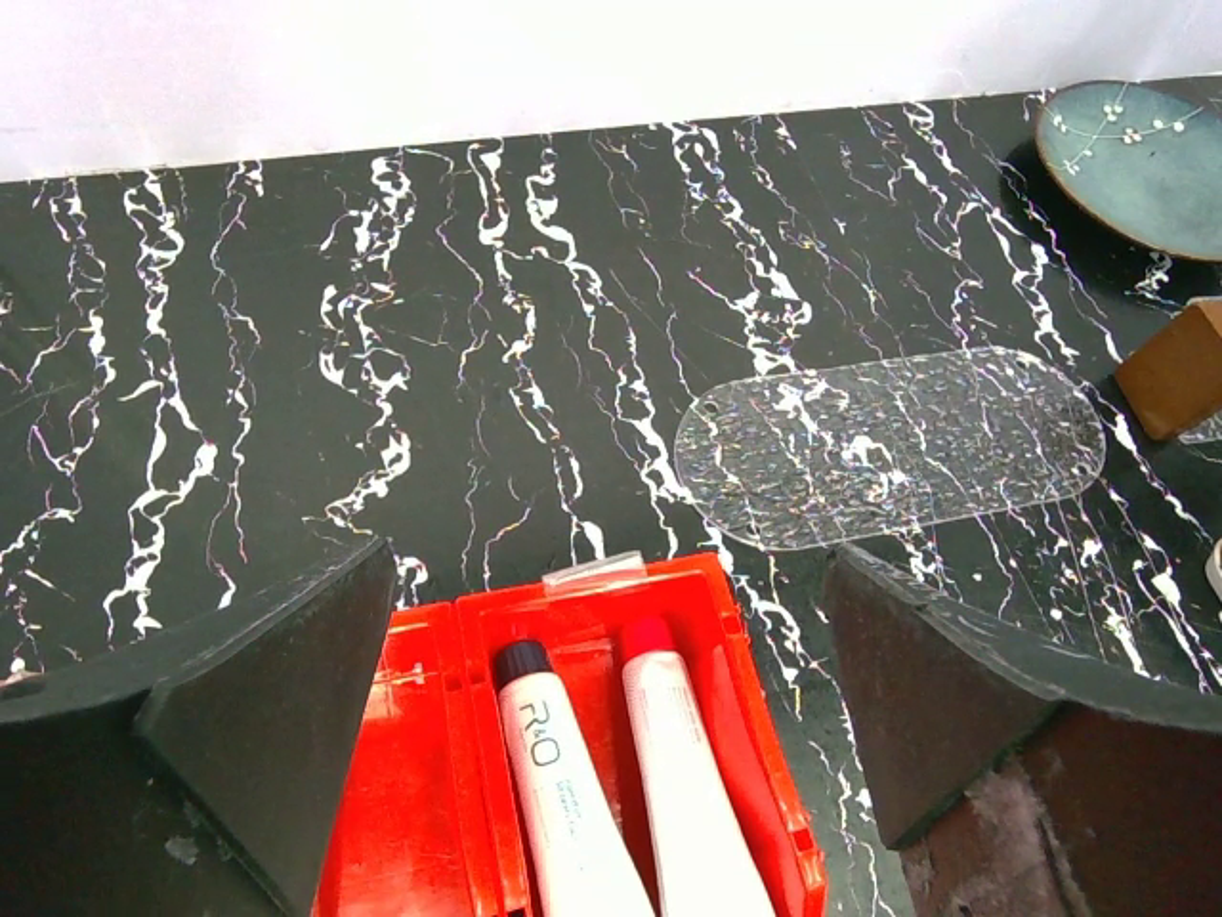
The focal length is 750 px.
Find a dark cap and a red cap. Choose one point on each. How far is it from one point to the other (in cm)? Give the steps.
Dark cap: pixel (524, 658), depth: about 35.5 cm
Red cap: pixel (646, 635), depth: about 36.3 cm
Offset in the image plane: about 5.9 cm
Depth offset = 36.3 - 35.5 = 0.8 cm
Distance = sqrt(offset in the image plane^2 + depth offset^2) = sqrt(5.9^2 + 0.8^2) = 6.0 cm
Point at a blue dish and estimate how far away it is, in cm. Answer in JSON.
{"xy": [1131, 151], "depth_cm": 63.7}
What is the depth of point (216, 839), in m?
0.085
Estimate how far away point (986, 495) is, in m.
0.464
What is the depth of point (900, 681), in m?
0.110
